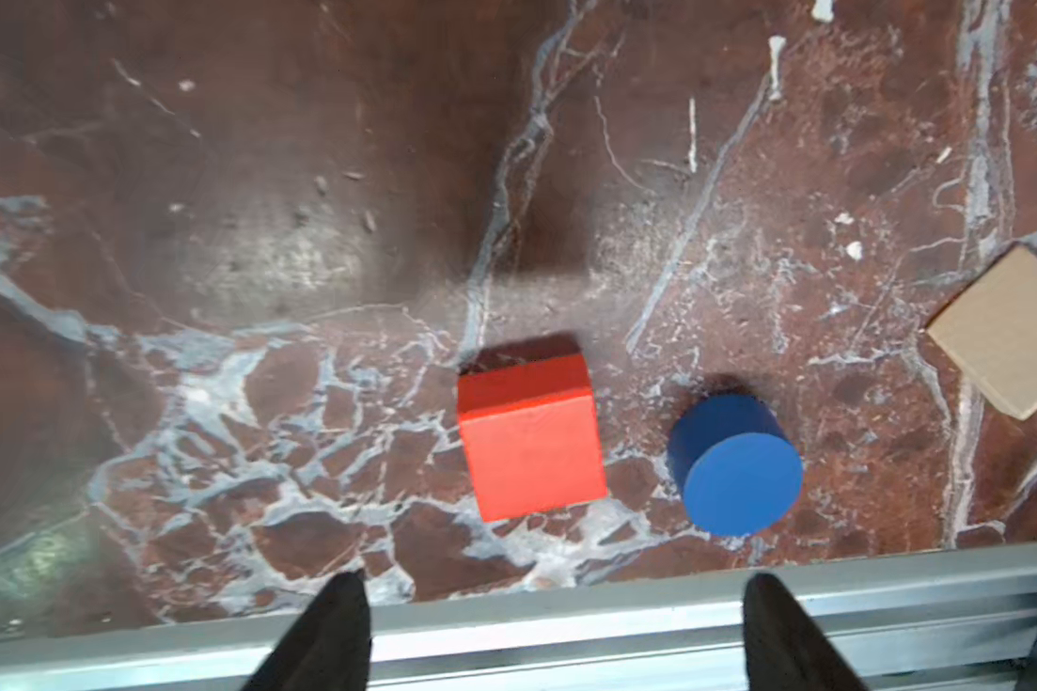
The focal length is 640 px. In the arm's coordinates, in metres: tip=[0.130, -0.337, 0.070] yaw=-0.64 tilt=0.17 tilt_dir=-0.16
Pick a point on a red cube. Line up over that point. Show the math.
Red cube: at (525, 408)
Spot straight below the gripper: (522, 410)
Error right in the picture ≈ 0.001 m
Error up in the picture ≈ 0.001 m
Picture right, in the arm's axes = (cos(yaw), sin(yaw)) = (cos(-0.64), sin(-0.64)) = (0.802, -0.597)
Picture up, in the arm's axes = (-sin(yaw), cos(yaw)) = (0.597, 0.802)
Move = error right × picture right + error up × picture up = 0.001 × (0.802, -0.597) + 0.001 × (0.597, 0.802) = (0.001, 0.000) m
Target = tip + move = (0.130, -0.337) + (0.001, 0.000) = (0.131, -0.337) m
Length of the move = √(0.001² + 0.000²) = 0.001 m
Already lined up (within 0.02 m)? 0.001 < 0.02, so yes
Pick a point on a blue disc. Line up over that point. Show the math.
Blue disc: at (738, 467)
Spot straight below the gripper: (522, 410)
Error right in the picture ≈ 0.052 m
Error up in the picture ≈ -0.020 m
Picture right, in the arm's axes = (cos(yaw), sin(yaw)) = (cos(-0.64), sin(-0.64)) = (0.802, -0.597)
Picture up, in the arm's axes = (-sin(yaw), cos(yaw)) = (0.597, 0.802)
Move = error right × picture right + error up × picture up = 0.052 × (0.802, -0.597) + (-0.020) × (0.597, 0.802) = (0.030, -0.047) m
Target = tip + move = (0.130, -0.337) + (0.030, -0.047) = (0.160, -0.384) m
Length of the move = √(0.030² + (-0.047)²) = 0.056 m
Already lined up (within 0.02 m)? 0.056 ≥ 0.02, so no
